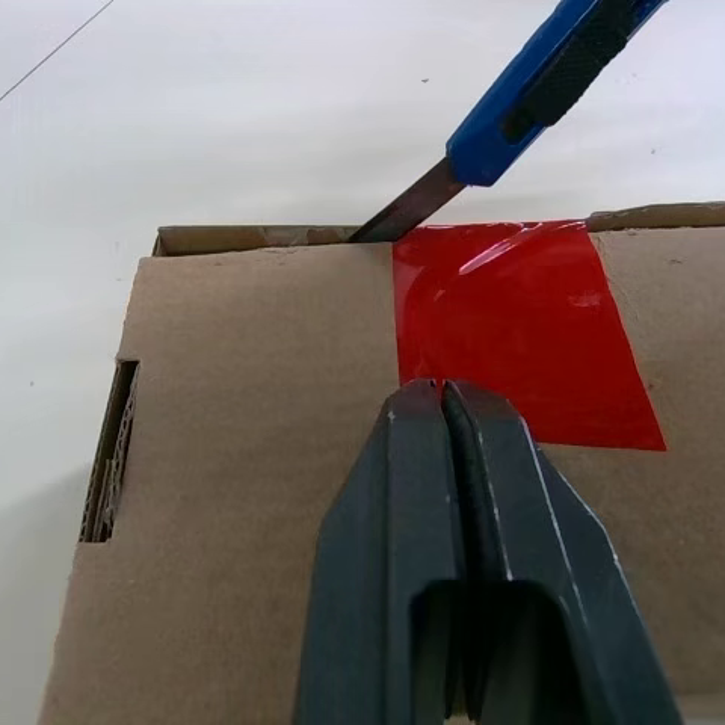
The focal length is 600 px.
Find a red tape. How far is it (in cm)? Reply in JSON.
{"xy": [506, 308], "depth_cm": 12.0}
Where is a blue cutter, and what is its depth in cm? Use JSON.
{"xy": [567, 53], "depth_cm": 10.6}
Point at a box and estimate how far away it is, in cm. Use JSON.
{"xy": [265, 354], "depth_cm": 11.3}
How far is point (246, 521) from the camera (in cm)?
9.4
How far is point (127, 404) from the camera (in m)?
0.105
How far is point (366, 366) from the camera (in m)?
0.110
